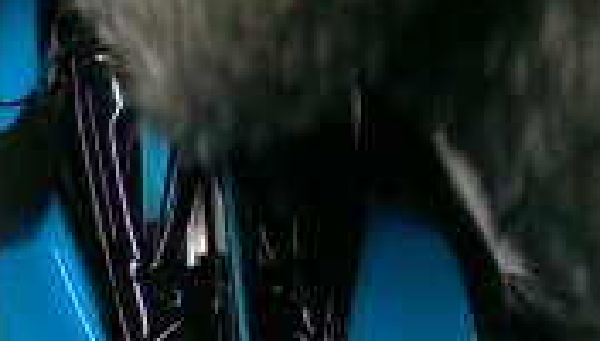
Depth to the surface at (363, 134), please. Tell me briefly.
Answer:
0.090 metres.
What's the 3D distance the surface at (363, 134) to the surface at (189, 161)? Tell me briefly.
Answer:
Around 0.021 metres, point to point.
Give the depth of the surface at (93, 199) relative to the camera. Tell me briefly.
Answer:
Roughly 0.077 metres.
So is the surface at (301, 196) further from the camera than 0.035 metres, would you say?
Answer:
yes
Where along the depth axis is the surface at (76, 332), counting from the camera? Tell me briefly.
Answer:
That's 0.068 metres.
What is the distance between the surface at (281, 165) and the surface at (93, 199), measured point to point? Tell me briefly.
Answer:
~0.021 metres
Give the depth of the surface at (281, 165) relative to the camera. Tell me briefly.
Answer:
0.084 metres from the camera.
